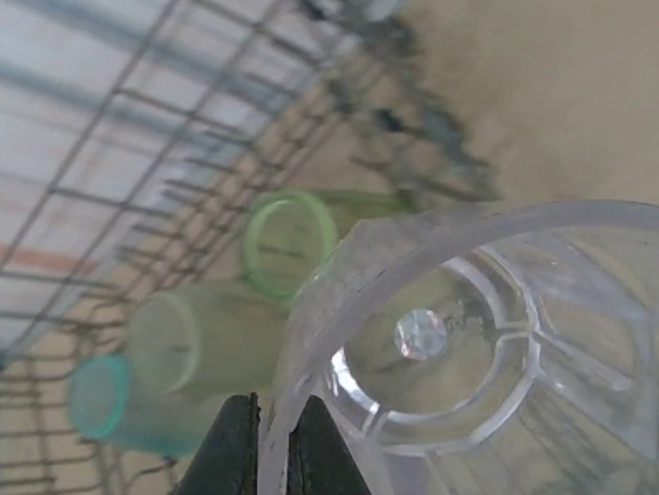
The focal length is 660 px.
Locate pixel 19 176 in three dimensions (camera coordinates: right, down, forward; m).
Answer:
(-0.308, -0.070, 0.620)

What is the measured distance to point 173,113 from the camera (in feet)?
1.978

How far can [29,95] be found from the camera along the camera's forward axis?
1.750ft

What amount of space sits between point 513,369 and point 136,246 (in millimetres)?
607

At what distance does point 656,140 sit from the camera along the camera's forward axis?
0.364 m

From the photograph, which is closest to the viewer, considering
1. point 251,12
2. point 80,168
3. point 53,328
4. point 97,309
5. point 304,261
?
point 304,261

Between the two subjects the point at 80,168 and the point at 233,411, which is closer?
the point at 233,411

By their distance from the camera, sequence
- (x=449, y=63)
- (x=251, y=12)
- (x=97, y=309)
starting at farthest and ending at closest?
(x=97, y=309), (x=251, y=12), (x=449, y=63)

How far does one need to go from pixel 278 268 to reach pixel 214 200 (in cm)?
29.3

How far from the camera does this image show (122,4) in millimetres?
481

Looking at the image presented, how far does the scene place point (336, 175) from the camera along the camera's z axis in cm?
52.0

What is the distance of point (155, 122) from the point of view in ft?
1.993

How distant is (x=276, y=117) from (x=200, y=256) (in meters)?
0.152

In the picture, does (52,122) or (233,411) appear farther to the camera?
(52,122)

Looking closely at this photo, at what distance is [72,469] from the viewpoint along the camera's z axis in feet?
2.386

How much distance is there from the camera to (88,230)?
731 mm

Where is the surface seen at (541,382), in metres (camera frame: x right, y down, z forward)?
(0.052, 0.033, 0.170)

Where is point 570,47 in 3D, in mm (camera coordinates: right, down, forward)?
(146, -122, 405)

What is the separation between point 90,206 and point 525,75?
477 millimetres

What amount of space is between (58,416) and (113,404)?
405 mm

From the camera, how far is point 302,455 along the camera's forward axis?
0.076 meters

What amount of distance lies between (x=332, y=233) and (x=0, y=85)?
35.3 cm

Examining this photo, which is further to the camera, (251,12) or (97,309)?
(97,309)
